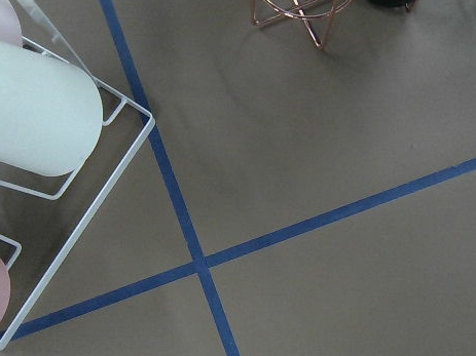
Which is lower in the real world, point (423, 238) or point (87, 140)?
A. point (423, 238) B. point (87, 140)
A. point (423, 238)
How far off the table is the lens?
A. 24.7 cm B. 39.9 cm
B. 39.9 cm
